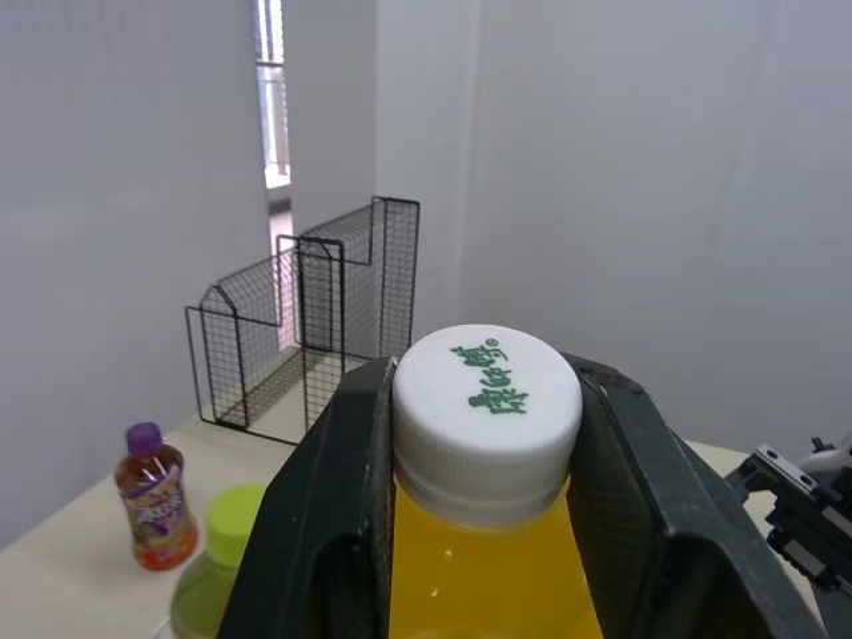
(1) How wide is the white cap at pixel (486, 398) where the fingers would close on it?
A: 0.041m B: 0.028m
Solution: B
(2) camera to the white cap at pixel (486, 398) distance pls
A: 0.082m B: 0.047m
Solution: A
